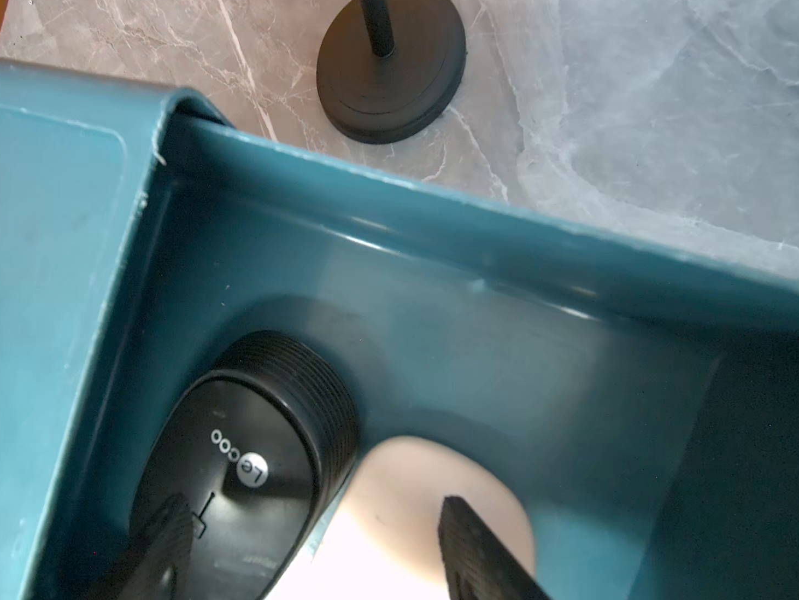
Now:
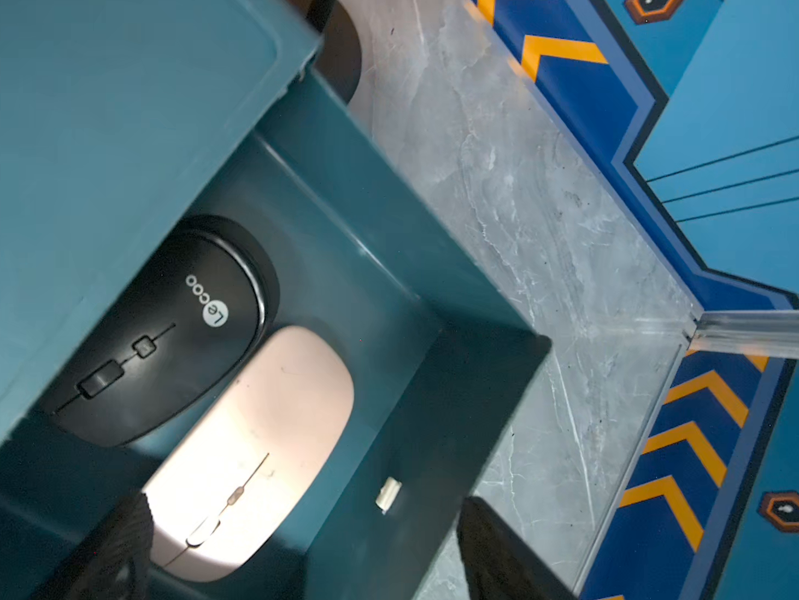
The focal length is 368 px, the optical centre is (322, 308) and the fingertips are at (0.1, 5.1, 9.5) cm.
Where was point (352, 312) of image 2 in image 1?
[490, 384]
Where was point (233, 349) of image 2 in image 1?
[291, 508]
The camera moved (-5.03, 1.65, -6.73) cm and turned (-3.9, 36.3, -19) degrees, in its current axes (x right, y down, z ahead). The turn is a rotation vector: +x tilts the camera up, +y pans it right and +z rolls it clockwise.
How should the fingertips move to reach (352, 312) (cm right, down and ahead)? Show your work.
Same point in image 1: (490, 384)
Lens distortion: small
Corrected for the turn = (490, 384) rotated by (3.9, -36.3, 19) degrees = (221, 364)
Parallax in x = 221 - 352 = -131 px
Pixels from centre = 221 - 322 = -101 px
Depth = (focal length * move right - pixels from centre * move ahead) / parallax = (368 * (-5.03) - (-101) * (-6.73)) / (-131) = (-1851.04 - 679.73) / (-131) = -2530.77 / (-131) = 19.3 cm
Right of the camera = (x - centre x) * depth / focal length = (352 - 322) * 19.3 / 368 = 1.6 cm
Down from the camera = (y - centre y) * depth / focal length = (312 - 308) * 19.3 / 368 = 0.2 cm
Offset = (right, down, depth) - fingertips = (1.6, 0.2, 19.3) - (0.1, 5.1, 9.5) = (1.5, -4.9, 9.8) cm
Between the fingers? no
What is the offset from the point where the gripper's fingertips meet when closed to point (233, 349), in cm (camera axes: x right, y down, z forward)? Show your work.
Same point in image 1: (291, 508)
Lens distortion: small
Corrected for the turn = (291, 508) rotated by (3.9, -36.3, 19) degrees = (-83, 472)
Parallax in x = -83 - 233 = -316 px
Pixels from centre = -83 - 322 = -405 px
Depth = (focal length * move right - pixels from centre * move ahead) / parallax = (368 * (-5.03) - (-405) * (-6.73)) / (-316) = (-1851.04 - 2725.65) / (-316) = -4576.69 / (-316) = 14.5 cm
Right of the camera = (x - centre x) * depth / focal length = (233 - 322) * 14.5 / 368 = -3.5 cm
Down from the camera = (y - centre y) * depth / focal length = (349 - 308) * 14.5 / 368 = 1.6 cm
Offset = (right, down, depth) - fingertips = (-3.5, 1.6, 14.5) - (0.1, 5.1, 9.5) = (-3.6, -3.5, 5.0) cm
Between the fingers? no
